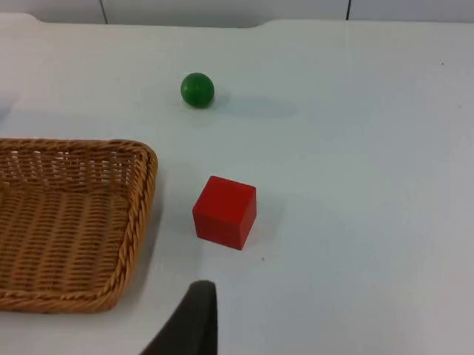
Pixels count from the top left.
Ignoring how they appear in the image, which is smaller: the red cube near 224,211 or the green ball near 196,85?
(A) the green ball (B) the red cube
(A)
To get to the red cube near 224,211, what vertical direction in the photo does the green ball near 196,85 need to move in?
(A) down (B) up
(A)
